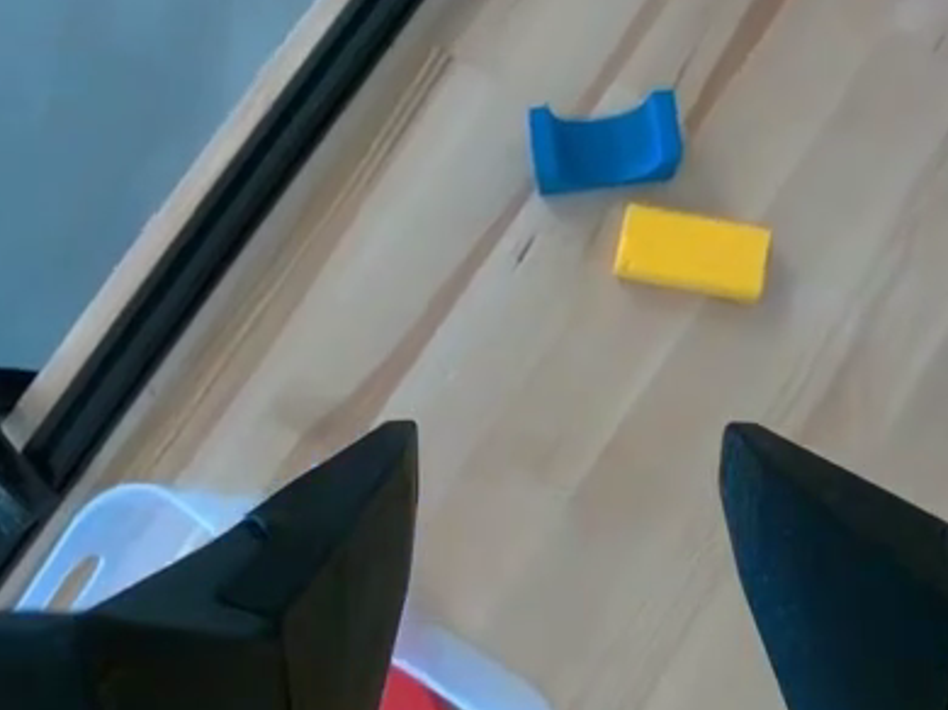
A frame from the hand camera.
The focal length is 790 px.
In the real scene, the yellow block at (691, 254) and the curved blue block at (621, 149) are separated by 5.5 centimetres, point to point.
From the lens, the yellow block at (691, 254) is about 32.8 centimetres away.
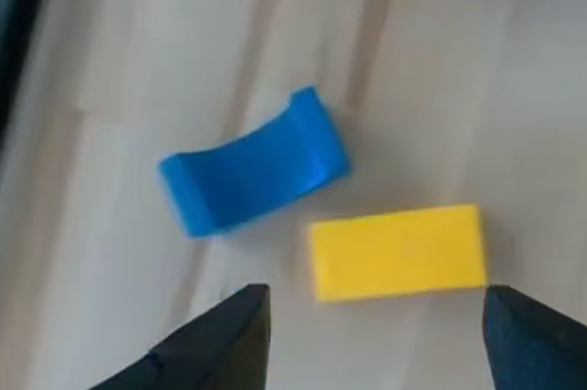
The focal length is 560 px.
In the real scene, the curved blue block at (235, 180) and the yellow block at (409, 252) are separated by 7.0 centimetres, point to point.
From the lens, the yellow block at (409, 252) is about 19.8 centimetres away.
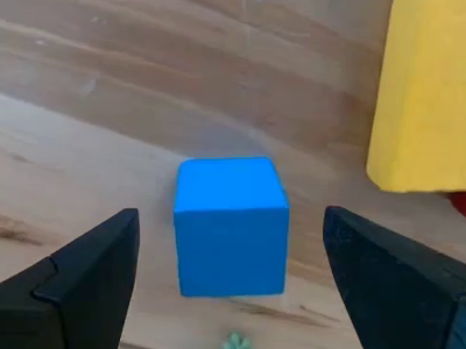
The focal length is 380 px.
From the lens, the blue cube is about 10.0 centimetres away.
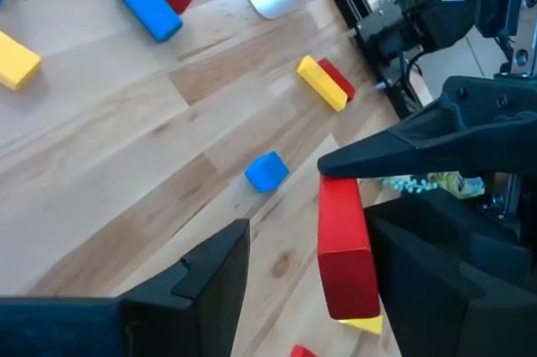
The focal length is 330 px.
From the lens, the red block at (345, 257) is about 8.8 centimetres away.
